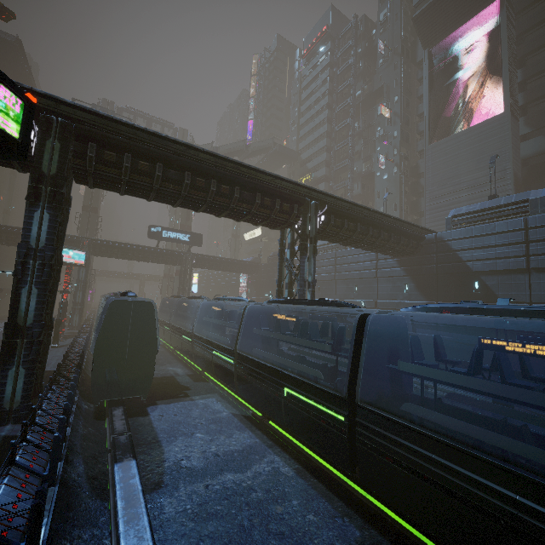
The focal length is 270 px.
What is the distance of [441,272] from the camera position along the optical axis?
75.8ft

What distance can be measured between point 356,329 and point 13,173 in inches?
3303

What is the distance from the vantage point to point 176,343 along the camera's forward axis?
26828mm

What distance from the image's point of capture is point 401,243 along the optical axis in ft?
74.9

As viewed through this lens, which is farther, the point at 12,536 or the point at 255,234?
the point at 255,234

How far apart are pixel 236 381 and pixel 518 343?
1299 centimetres

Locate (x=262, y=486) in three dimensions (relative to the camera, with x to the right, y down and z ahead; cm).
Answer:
(-33, 712, 905)

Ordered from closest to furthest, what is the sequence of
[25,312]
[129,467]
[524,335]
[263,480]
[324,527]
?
[324,527] < [129,467] < [263,480] < [25,312] < [524,335]

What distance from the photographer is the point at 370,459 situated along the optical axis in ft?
24.7

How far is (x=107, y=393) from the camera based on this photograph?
12.7m

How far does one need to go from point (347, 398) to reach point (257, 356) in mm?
6642

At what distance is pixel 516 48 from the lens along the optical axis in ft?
106

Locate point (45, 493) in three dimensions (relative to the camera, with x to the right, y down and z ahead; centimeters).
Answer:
(-424, 412, 509)

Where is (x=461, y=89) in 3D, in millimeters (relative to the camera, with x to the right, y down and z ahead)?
(35026, -33767, 50375)

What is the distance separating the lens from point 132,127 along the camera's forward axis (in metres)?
11.7

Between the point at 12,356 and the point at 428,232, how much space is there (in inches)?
1126

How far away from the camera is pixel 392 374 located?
29.0ft

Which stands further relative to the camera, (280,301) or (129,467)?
(280,301)

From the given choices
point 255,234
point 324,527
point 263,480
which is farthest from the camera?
point 255,234

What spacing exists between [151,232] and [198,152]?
92.8ft

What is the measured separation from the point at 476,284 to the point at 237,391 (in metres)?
19.4

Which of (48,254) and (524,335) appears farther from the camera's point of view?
(524,335)

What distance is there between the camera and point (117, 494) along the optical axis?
24.0 ft
